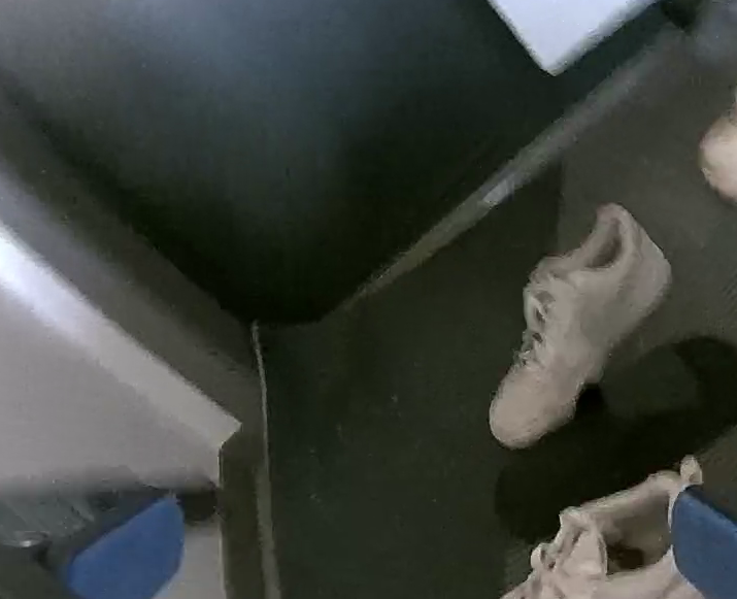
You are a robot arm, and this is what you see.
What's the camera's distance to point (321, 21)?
about 1093 millimeters

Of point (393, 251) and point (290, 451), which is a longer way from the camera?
point (393, 251)

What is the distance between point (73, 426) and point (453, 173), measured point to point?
about 699 millimeters

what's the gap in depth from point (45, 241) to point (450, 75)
about 187 millimeters

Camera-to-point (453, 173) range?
about 1223 millimeters

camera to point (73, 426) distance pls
about 898 millimeters

